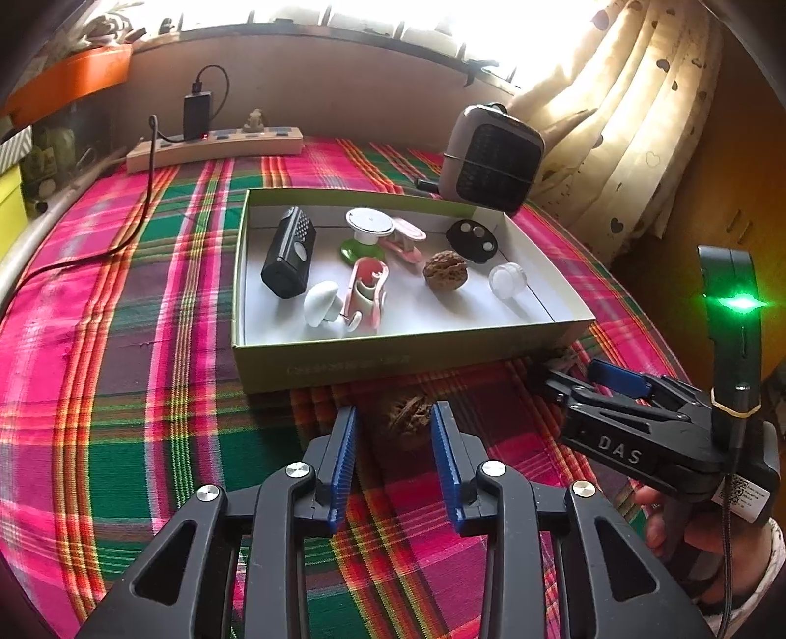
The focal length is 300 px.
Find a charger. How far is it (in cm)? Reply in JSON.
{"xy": [196, 116], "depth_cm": 25.3}
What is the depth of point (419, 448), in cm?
13.7
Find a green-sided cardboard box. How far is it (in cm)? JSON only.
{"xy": [407, 356], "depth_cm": 14.2}
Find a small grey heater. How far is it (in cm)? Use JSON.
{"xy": [491, 157], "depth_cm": 28.6}
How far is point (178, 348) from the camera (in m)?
0.132
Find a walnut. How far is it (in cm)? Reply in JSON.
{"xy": [444, 270], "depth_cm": 19.9}
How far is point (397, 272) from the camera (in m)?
0.216
